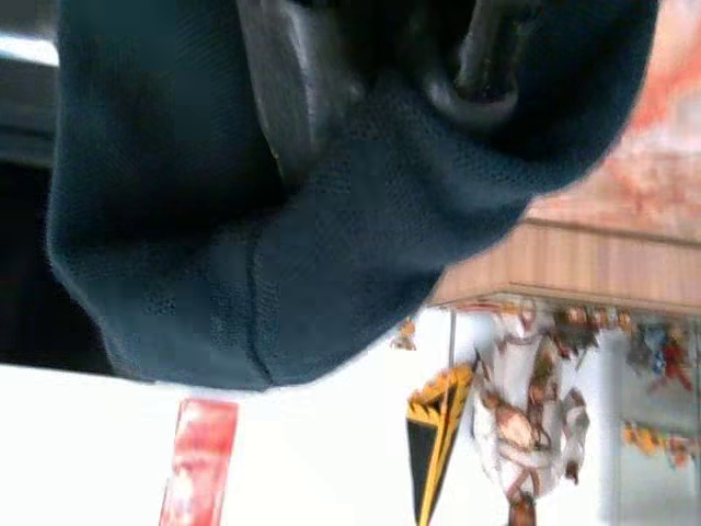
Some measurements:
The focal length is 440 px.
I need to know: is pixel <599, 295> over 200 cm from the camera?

Nope.

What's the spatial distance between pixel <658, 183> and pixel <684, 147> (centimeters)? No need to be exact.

11 cm.

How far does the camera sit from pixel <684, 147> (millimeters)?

496 mm.

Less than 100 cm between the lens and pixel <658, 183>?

Yep.

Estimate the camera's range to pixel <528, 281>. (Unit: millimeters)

883 mm.

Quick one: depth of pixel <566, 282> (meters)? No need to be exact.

0.89 m.

